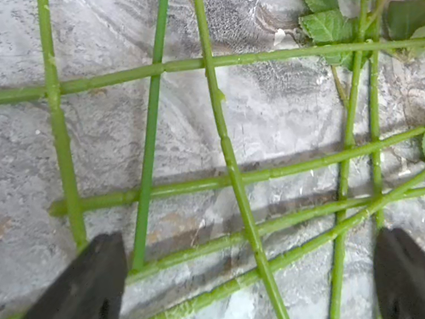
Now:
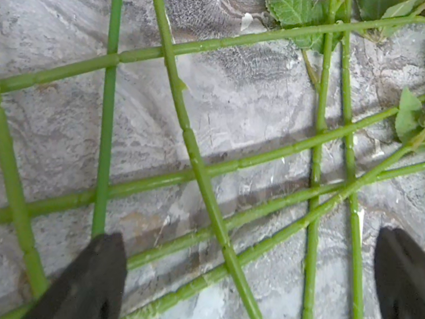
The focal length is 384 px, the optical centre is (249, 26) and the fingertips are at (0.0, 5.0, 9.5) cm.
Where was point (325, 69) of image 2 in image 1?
[353, 86]
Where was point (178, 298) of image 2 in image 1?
[212, 298]
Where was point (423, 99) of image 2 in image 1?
out of view
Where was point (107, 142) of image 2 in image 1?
[151, 145]
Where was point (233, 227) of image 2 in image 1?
[265, 234]
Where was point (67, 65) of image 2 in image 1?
[116, 72]
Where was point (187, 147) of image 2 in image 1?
[224, 154]
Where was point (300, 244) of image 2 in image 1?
[327, 255]
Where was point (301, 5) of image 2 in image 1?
[332, 23]
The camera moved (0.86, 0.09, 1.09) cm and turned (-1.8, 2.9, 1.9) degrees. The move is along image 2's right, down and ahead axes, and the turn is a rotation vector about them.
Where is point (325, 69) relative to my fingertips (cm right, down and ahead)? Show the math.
Same point in image 1: (353, 86)
Lens distortion: small
With the camera's turn undone = (353, 86) rotated by (1.8, -2.9, -1.9) degrees = (334, 70)
Parallax in x = 334 - 325 = 9 px, too small to triangulate
Depth by eye ≈ 24.2 cm
Right of the camera ≈ 4.7 cm
Down from the camera ≈ 2.5 cm
From the fingertips = (right, down, depth) - fingertips = (4.7, 2.5, 24.2) - (0.0, 5.0, 9.5) = (4.7, -2.5, 14.7) cm
Is that point where the fingertips would close? no
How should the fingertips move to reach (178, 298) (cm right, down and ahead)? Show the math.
Same point in image 1: (212, 298)
Lens distortion: small
With the camera's turn undone = (212, 298) rotated by (1.8, -2.9, -1.9) degrees = (202, 283)
Parallax in x = 202 - 178 = 24 px
Pixels from centre = 202 - 249 = -47 px
Depth = (focal length * move right - pixels from centre * move ahead) / parallax = (384 * 0.86 - (-47) * 1.09) / 24 = (330.24 - (-51.23)) / 24 = 381.47 / 24 = 15.9 cm
Right of the camera ≈ -3.0 cm
Down from the camera ≈ 10.6 cm
From the fingertips = (right, down, depth) - fingertips = (-3.0, 10.6, 15.9) - (0.0, 5.0, 9.5) = (-3.0, 5.6, 6.4) cm
Is that point where the fingertips would close? no
